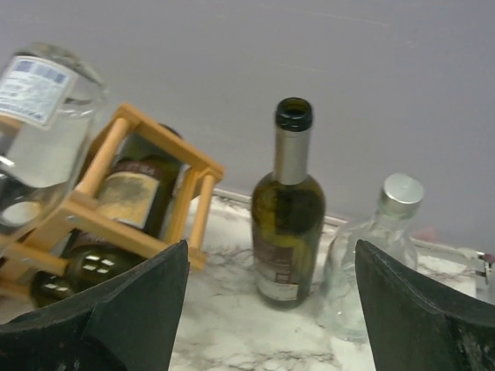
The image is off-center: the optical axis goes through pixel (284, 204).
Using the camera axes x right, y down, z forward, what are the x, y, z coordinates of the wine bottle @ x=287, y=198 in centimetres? (0.3, -0.6, 30.0)
